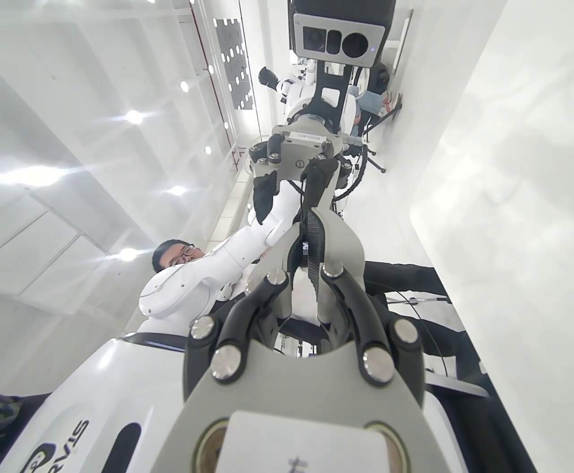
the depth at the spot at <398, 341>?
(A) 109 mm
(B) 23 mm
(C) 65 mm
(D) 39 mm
(C)

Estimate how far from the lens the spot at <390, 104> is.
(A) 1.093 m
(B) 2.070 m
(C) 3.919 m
(B)

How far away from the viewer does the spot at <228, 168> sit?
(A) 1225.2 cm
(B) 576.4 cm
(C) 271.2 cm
(B)

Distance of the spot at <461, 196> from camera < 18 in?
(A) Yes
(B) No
(A)

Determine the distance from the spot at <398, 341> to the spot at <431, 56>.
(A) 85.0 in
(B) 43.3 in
(A)

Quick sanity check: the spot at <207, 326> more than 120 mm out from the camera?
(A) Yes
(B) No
(B)

